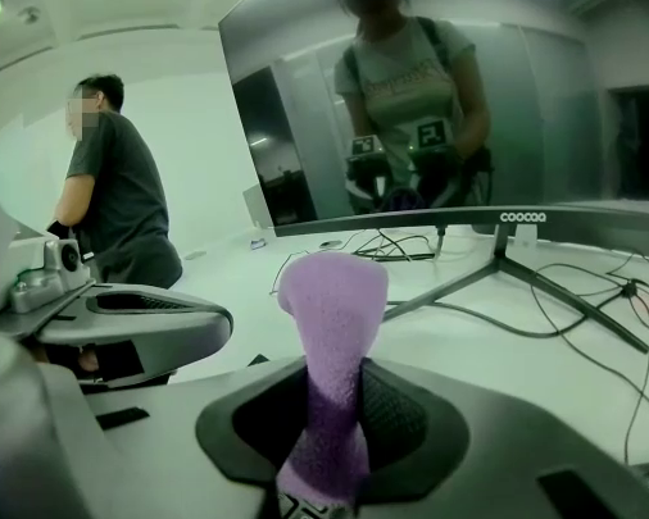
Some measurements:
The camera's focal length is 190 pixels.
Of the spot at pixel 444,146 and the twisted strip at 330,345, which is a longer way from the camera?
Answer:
The spot at pixel 444,146
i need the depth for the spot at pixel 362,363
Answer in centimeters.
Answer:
8.7 centimeters
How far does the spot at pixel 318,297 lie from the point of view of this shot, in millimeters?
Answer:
101 millimeters
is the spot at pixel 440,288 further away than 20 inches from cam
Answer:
No
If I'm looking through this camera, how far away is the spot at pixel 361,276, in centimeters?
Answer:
10.7 centimeters
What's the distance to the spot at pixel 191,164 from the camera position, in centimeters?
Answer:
133.8 centimeters
